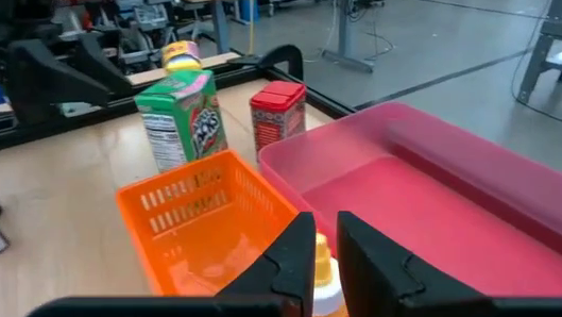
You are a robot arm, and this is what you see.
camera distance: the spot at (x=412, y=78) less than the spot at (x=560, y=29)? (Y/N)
N

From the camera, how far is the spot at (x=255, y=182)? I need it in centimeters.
Maybe 29.9 centimetres.

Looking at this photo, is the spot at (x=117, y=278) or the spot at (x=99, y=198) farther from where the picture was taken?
I think the spot at (x=99, y=198).

